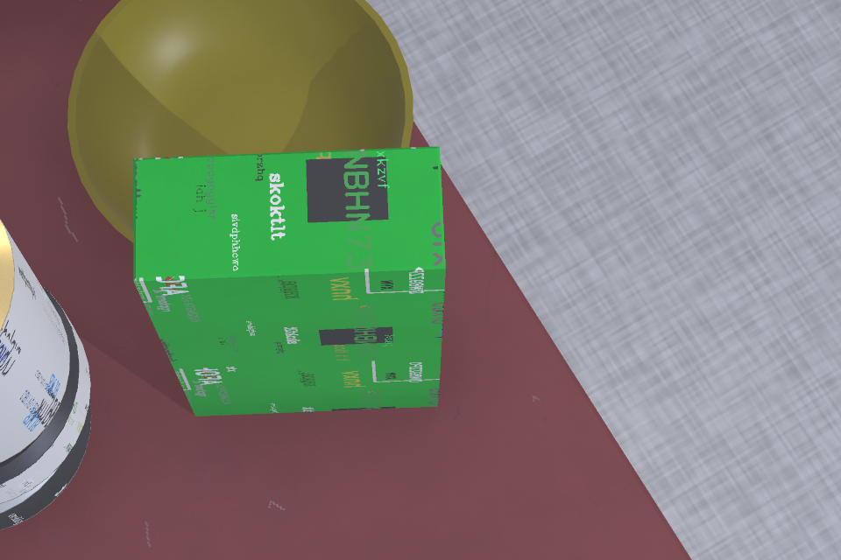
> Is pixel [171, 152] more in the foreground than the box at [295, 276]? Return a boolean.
False
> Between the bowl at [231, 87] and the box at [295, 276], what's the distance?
8.6 inches
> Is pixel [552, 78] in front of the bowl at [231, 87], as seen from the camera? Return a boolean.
False
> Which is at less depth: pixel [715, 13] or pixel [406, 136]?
Pixel [406, 136]
